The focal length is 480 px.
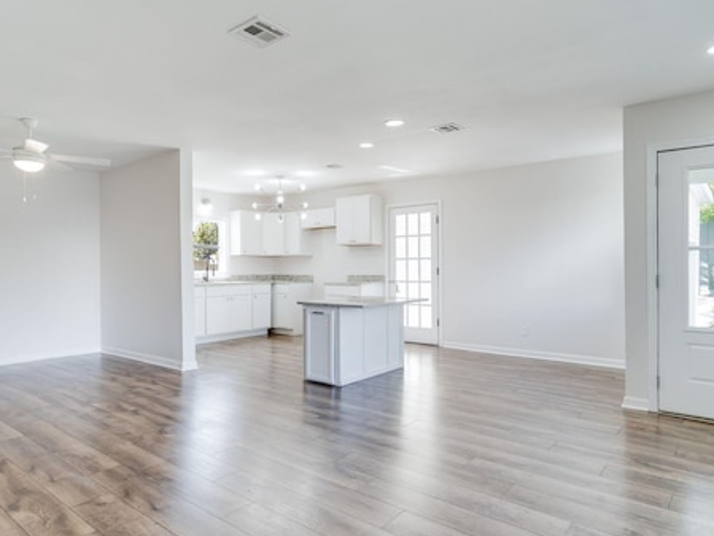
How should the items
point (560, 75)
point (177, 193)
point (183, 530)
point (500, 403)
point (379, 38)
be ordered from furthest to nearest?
point (177, 193)
point (500, 403)
point (560, 75)
point (379, 38)
point (183, 530)

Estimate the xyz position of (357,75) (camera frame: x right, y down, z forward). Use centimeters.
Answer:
(-1, -132, 331)

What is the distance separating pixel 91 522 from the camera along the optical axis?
2.09m

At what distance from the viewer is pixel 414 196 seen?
292 inches

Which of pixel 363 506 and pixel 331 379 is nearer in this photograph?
pixel 363 506

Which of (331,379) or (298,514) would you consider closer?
(298,514)

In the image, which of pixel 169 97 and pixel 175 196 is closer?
pixel 169 97

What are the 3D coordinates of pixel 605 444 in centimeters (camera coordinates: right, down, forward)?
(161, 116, 333)

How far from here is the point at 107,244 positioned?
6.21 meters

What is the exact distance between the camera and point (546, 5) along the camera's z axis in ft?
8.27

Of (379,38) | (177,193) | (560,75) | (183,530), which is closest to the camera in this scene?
(183,530)

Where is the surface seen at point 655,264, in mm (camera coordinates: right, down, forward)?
(2360, -24, 4103)

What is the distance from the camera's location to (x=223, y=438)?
319cm

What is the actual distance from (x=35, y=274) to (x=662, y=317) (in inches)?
263

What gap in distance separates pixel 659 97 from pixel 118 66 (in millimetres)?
4031

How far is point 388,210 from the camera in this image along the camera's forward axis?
7.70m

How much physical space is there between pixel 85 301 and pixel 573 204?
645cm

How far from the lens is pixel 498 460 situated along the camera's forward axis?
118 inches

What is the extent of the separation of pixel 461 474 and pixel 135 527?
1.73 m

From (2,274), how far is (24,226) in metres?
0.64

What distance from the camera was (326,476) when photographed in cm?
267

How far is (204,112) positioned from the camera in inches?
155

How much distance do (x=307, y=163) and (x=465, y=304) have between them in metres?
2.98
